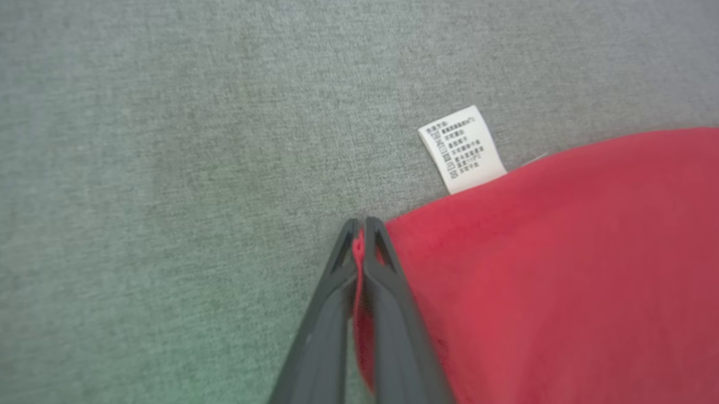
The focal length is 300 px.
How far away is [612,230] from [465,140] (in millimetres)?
72

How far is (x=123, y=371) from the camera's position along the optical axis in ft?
0.27

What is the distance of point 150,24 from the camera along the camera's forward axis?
10.0 centimetres

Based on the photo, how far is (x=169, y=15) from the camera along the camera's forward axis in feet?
0.34

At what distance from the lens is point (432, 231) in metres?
0.11

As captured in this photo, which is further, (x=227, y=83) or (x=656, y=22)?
(x=656, y=22)

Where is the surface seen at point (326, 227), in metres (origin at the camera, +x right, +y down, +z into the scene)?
(-0.011, 0.008, 0.099)

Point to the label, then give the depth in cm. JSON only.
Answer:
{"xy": [462, 148], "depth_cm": 11.5}

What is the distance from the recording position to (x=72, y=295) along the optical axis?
82 mm

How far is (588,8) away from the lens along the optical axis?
0.484ft

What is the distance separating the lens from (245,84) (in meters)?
0.10

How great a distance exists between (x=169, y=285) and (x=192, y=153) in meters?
0.04

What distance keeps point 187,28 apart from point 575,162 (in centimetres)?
15.7

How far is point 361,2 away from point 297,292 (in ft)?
0.37

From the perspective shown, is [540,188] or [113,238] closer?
[113,238]

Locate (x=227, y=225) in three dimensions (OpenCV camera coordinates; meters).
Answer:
(-0.042, 0.008, 0.093)

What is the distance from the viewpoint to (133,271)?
0.282 ft

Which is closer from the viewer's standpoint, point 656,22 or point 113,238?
point 113,238
